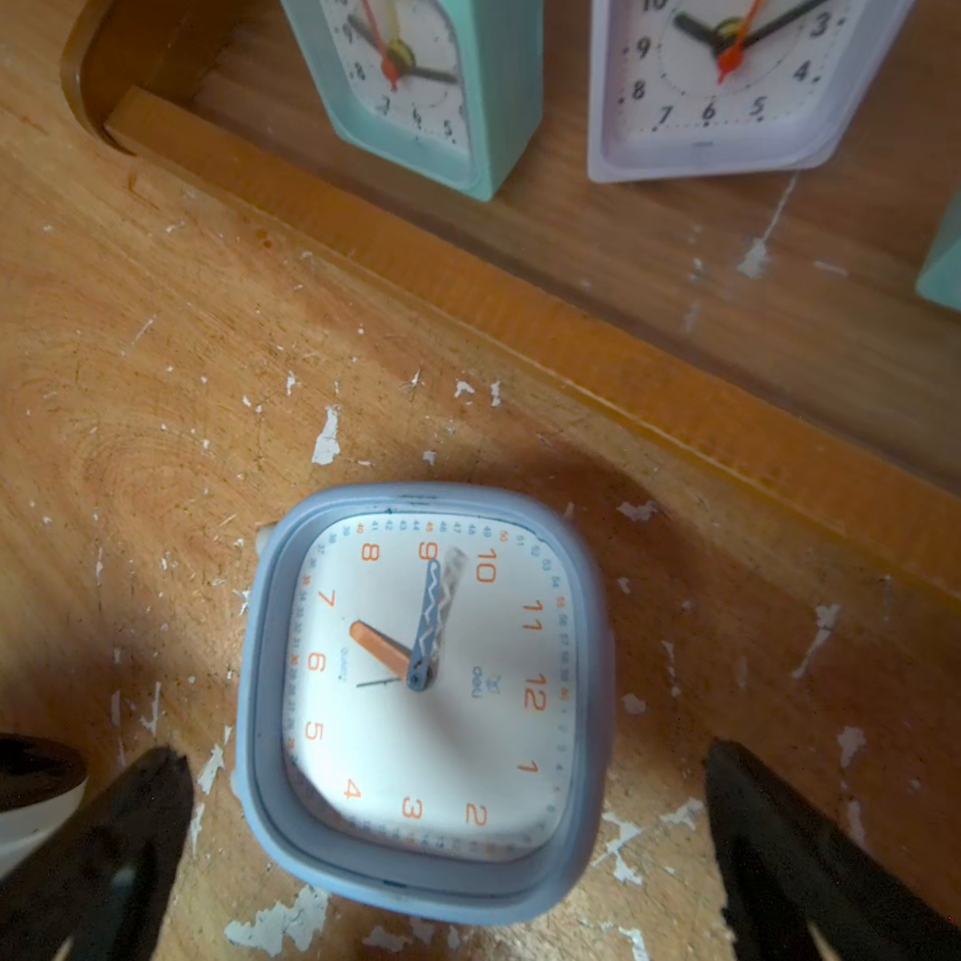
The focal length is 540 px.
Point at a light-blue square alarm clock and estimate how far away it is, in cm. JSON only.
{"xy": [429, 71], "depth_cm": 13.0}
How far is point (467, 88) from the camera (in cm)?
12.6
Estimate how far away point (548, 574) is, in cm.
13.3
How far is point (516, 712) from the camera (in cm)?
12.9
